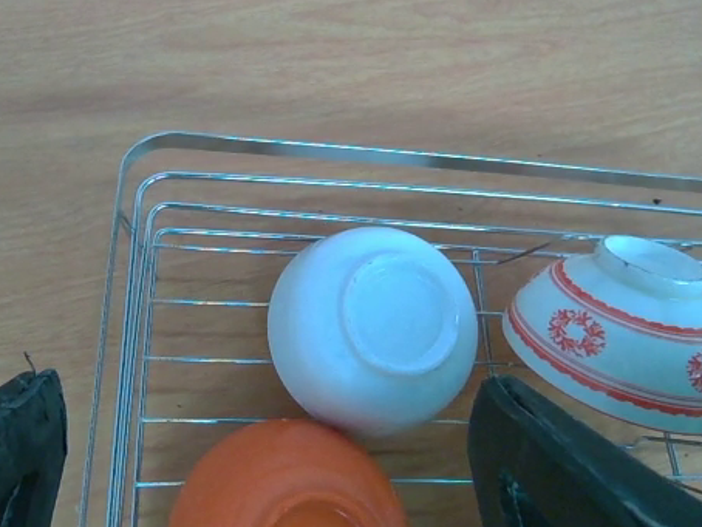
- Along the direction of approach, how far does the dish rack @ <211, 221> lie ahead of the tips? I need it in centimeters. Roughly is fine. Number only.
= 26
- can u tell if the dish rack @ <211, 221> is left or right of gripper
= left
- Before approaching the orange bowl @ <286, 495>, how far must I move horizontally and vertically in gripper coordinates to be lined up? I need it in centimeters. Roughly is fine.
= right 1 and down 15
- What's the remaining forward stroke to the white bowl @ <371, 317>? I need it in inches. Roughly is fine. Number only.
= 6
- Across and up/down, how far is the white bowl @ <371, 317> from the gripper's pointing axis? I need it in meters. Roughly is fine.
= right 0.05 and down 0.10
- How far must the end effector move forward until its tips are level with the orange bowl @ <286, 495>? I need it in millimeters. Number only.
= 100
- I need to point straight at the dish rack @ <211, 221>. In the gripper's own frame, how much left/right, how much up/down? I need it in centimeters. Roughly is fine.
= left 4 and down 11
